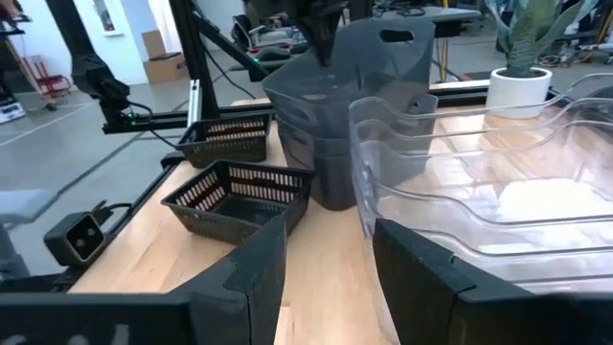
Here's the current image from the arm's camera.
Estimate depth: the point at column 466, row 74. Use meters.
3.054
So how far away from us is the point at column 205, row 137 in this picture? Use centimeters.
60.9
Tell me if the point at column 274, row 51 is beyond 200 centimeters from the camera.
no
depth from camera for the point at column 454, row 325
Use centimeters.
6.1
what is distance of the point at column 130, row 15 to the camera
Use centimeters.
384.0
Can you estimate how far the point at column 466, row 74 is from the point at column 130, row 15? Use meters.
3.979
